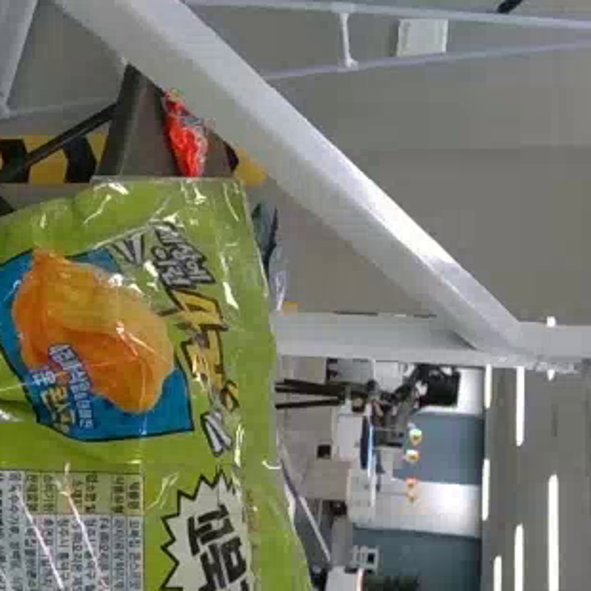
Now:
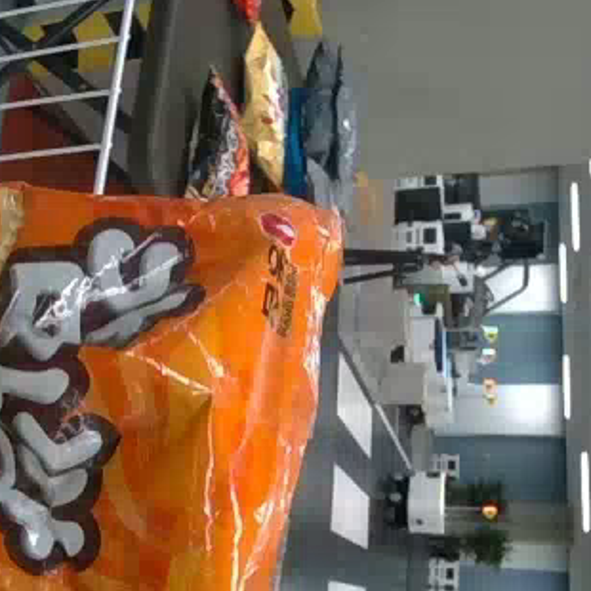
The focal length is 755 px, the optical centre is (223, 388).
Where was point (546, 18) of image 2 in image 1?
[469, 195]
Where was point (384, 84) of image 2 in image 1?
[319, 232]
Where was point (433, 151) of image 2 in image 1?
[362, 294]
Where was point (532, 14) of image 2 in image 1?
[457, 191]
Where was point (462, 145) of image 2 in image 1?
[389, 292]
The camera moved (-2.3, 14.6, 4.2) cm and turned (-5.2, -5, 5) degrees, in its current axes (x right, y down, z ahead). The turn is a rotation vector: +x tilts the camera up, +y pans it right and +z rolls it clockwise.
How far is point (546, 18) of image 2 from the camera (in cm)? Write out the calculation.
Same point in image 1: (469, 195)
Lens distortion: too large to triangulate
Depth by eye ≈ 168.4 cm
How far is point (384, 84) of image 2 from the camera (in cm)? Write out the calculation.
Same point in image 1: (319, 232)
Lens distortion: small
Without the rotation = (319, 232) rotated by (5.2, 5, -5) degrees = (372, 145)
Parallax in y = 145 - 84 = 61 px
Pixels from centre = 145 - 388 = -243 px
Depth = (focal length * move down - pixels from centre * move ahead) / parallax = (755 * 14.6 - (-243) * 4.2) / 61 = (11023 - (-1020.6)) / 61 = 12043.6 / 61 = 197.4 cm
